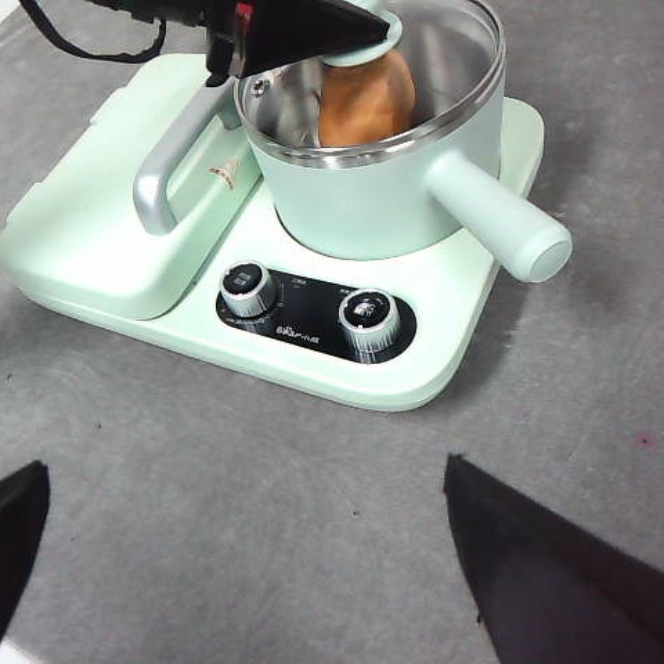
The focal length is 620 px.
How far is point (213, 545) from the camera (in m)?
0.377
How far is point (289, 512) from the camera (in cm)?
37.5
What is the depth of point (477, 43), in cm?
35.9
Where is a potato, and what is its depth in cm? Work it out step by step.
Pixel: (365, 98)
Opposite edges: (319, 112), (414, 87)
Size in the image = √((414 − 319)² + (112 − 87)²) = 98 px
Actual size ≈ 6.1 cm
Depth = focal length × actual size / size in the image = 620 × 6.1 / 98 = 38.6 cm
